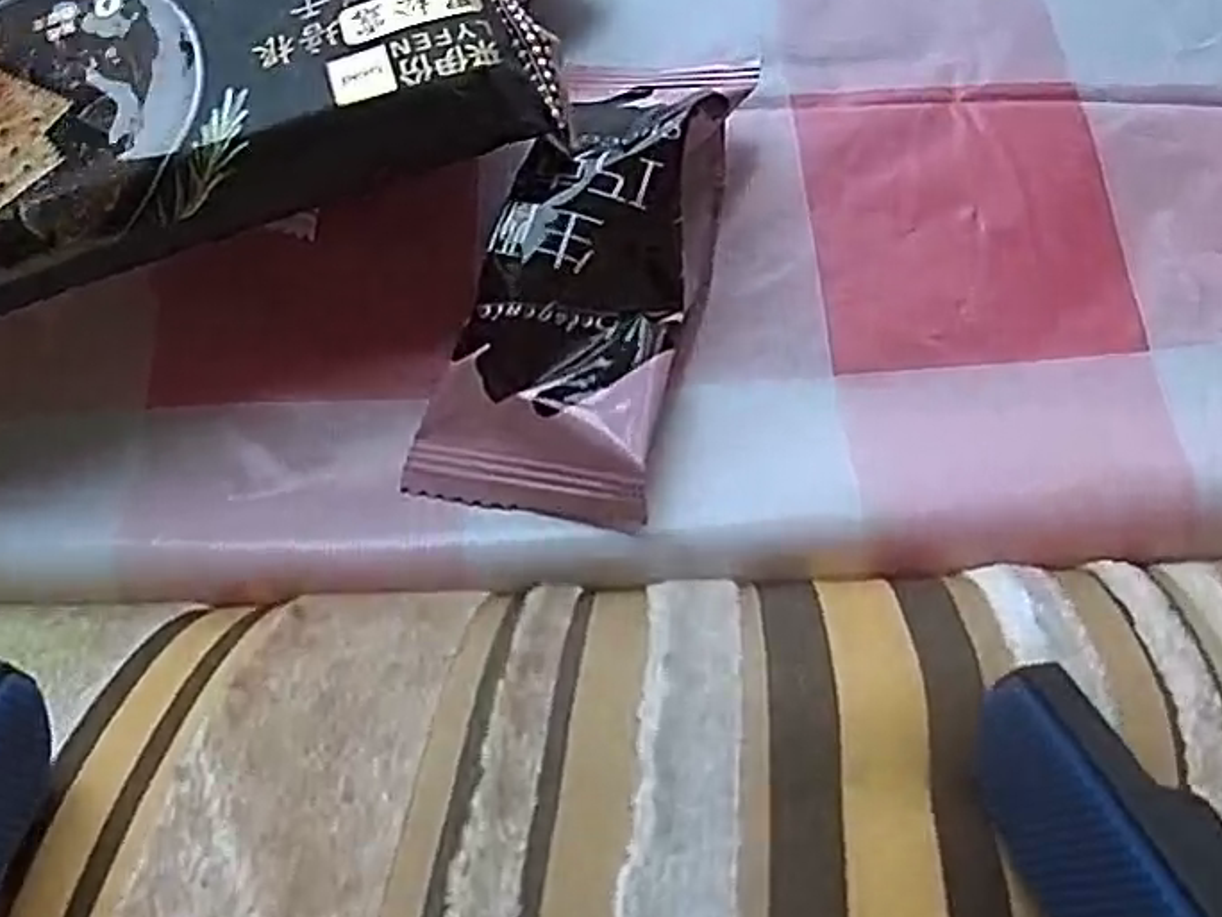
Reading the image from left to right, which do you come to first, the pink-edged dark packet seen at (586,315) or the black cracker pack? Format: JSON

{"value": "the black cracker pack"}

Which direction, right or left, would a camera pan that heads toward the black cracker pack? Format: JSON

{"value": "left"}

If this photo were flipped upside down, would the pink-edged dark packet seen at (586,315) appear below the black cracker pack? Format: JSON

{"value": "no"}

